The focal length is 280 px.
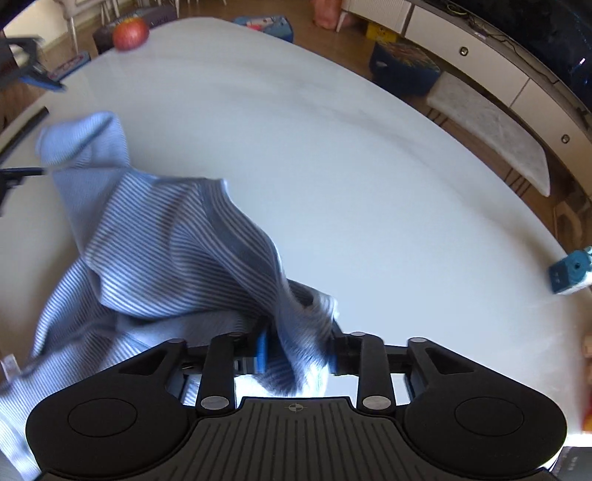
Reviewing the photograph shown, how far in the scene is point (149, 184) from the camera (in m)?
0.178

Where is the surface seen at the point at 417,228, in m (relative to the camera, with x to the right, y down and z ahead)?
(0.112, -0.027, 0.244)

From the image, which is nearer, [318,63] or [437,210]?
[437,210]

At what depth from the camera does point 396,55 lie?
86.4cm

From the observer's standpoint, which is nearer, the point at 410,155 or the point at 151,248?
the point at 151,248

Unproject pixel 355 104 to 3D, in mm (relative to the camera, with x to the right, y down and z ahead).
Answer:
(72, -197, 313)

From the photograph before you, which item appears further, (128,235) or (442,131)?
(442,131)

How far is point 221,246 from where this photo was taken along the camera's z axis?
14.0cm

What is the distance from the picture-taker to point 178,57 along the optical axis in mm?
333

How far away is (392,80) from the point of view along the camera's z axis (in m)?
0.933

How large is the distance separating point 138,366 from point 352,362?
0.238 feet

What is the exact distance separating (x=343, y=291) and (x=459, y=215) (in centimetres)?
16.0

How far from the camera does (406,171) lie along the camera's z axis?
0.274 meters

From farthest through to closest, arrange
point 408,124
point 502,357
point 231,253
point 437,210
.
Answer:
point 408,124 > point 437,210 > point 502,357 > point 231,253

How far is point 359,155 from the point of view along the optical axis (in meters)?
0.274

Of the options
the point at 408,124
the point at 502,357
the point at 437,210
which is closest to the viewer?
the point at 502,357

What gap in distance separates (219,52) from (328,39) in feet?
4.294

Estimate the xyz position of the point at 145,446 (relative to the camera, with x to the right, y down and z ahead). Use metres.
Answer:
(-0.030, 0.037, 0.039)

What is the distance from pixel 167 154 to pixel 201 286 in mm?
182

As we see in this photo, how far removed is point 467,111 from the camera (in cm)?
58.8

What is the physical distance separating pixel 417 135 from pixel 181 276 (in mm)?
313

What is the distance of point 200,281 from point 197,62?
37.6cm

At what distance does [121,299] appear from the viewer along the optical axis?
13.6 cm
